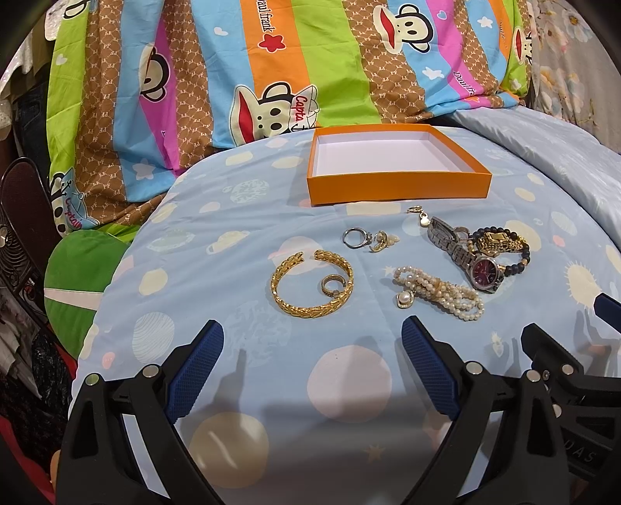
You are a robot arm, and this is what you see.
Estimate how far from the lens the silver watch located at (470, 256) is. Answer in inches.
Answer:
5.9 inches.
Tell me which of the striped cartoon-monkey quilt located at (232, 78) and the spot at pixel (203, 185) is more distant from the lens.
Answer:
The striped cartoon-monkey quilt located at (232, 78).
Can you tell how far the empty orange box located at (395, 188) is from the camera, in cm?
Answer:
22.4 centimeters.
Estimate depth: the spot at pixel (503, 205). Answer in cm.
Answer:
20.3 centimeters.
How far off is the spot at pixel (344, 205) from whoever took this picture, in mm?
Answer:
238 millimeters.
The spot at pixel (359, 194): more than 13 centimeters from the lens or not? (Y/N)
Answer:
Y.
